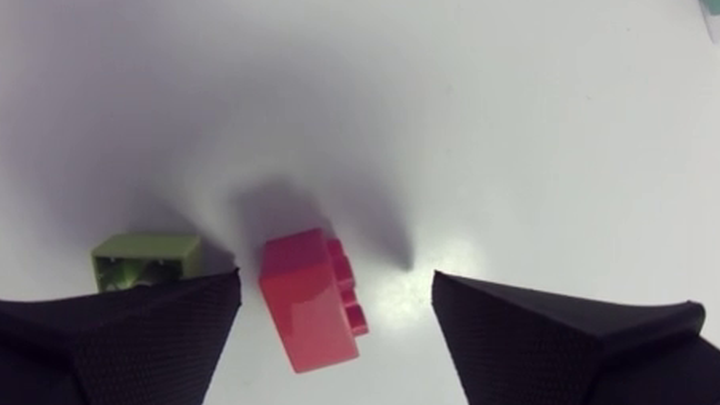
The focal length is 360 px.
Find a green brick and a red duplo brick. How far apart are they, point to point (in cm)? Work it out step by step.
Green brick: pixel (145, 257), depth ≈ 9.2 cm
Red duplo brick: pixel (313, 298), depth ≈ 8.8 cm
Difference across the image ≈ 5.0 cm
Depth difference = 9.2 − 8.8 = 0.4 cm
Distance = √(difference across the image² + depth difference²) = √(5.0² + 0.4²) = 5.0 cm
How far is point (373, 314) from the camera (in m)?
0.126
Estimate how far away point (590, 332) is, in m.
0.043
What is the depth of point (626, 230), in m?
0.141
